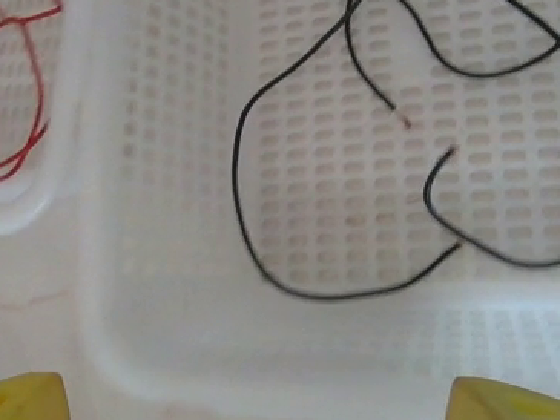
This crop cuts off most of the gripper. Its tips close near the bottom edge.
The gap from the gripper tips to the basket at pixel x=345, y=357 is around 15.3 cm.
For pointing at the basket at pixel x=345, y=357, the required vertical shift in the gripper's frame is down.
